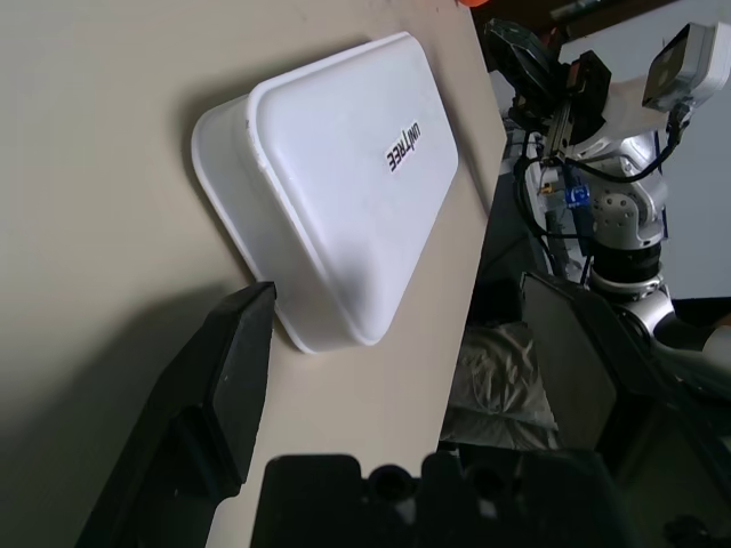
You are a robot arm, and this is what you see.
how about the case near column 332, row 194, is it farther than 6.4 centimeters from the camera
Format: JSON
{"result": true}

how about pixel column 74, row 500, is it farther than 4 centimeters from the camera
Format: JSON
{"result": true}

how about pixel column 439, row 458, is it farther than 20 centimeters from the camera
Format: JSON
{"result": false}

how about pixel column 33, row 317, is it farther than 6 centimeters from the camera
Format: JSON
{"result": true}

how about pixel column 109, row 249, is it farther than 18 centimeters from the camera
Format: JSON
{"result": false}

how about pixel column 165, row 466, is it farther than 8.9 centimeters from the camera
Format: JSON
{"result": false}

